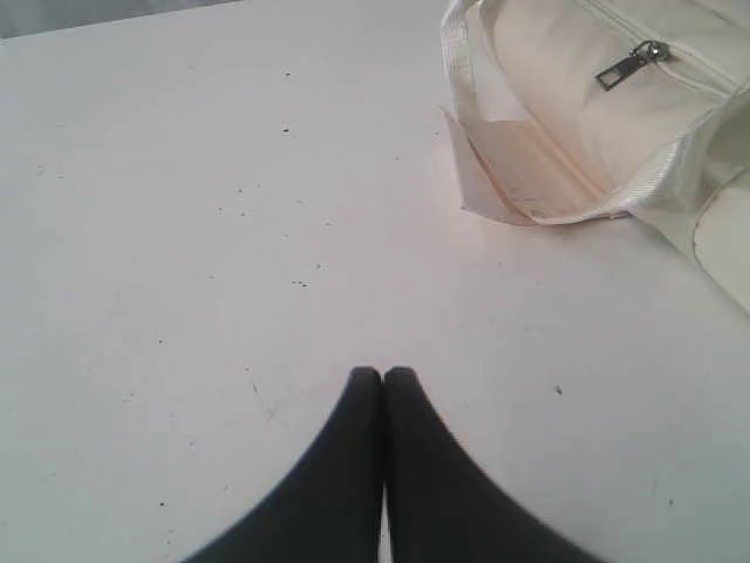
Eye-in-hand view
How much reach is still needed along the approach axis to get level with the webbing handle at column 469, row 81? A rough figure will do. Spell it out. thirty-seven centimetres
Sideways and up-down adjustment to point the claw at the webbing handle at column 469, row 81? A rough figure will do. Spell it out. right seven centimetres and up four centimetres
